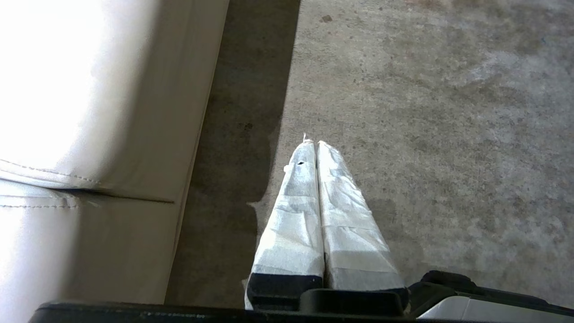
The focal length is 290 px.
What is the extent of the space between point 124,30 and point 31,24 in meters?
0.063

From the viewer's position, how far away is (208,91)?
47.3 cm

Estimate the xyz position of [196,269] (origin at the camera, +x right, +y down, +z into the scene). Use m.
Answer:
(-0.184, 0.212, 0.599)

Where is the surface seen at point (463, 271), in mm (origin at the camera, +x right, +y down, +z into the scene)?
(382, 227, 626)

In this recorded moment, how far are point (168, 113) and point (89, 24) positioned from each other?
10.6cm

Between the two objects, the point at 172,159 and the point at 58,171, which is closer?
the point at 58,171

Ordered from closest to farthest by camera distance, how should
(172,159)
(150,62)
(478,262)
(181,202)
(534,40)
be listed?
1. (150,62)
2. (172,159)
3. (181,202)
4. (478,262)
5. (534,40)

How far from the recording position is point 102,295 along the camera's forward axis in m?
0.254

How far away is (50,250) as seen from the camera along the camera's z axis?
0.664 ft

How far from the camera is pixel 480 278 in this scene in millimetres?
626

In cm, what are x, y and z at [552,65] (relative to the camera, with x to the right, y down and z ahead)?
(65.6, -25.0, 71.3)

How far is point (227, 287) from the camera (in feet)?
1.959

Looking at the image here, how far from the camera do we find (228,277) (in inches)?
23.64

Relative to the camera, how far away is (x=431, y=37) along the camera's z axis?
0.712 meters

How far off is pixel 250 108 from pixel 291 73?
0.129 metres

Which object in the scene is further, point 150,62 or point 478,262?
point 478,262

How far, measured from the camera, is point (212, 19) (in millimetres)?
416

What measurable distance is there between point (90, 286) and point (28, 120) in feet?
0.446

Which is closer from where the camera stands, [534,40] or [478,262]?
[478,262]

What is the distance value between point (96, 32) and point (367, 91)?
1.877 ft

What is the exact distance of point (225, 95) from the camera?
66.3 cm

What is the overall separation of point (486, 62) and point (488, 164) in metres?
0.255

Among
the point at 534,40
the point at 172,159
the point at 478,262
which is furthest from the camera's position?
the point at 534,40
